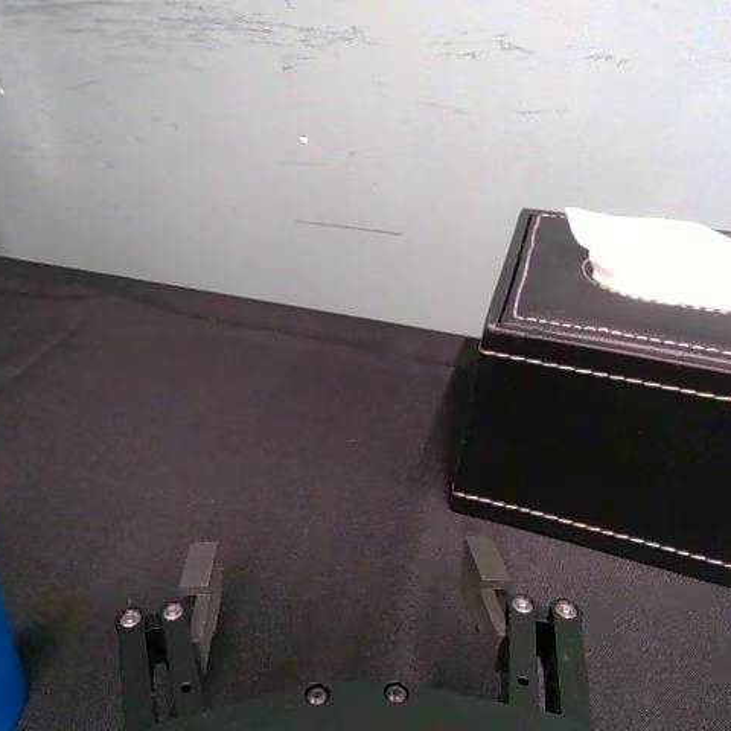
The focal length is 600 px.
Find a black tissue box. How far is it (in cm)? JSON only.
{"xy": [623, 434], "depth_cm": 21.1}
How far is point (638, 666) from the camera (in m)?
0.21
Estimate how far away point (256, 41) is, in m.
0.58
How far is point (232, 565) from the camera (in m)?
0.24
